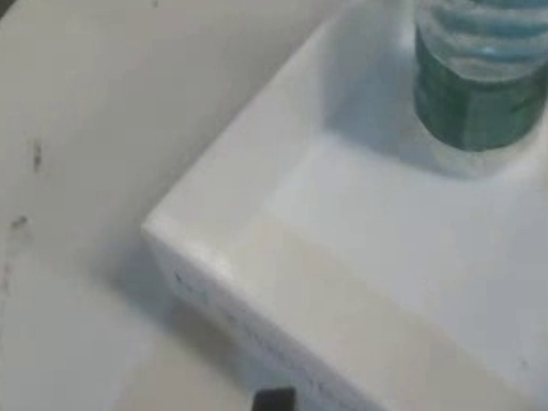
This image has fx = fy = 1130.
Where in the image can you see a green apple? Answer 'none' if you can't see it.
none
Could you estimate how far point (x=136, y=336) is from the camera (millimeters)?
515 mm
Tell me which of point (x=261, y=122) and point (x=164, y=17) is more distant from the lens.
point (x=164, y=17)
Locate the bottle and estimate the distance from the camera (millimeters). Answer 'none' if you can't see it.
(x=490, y=2), 421 mm
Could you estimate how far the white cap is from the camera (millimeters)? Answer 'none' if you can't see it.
none
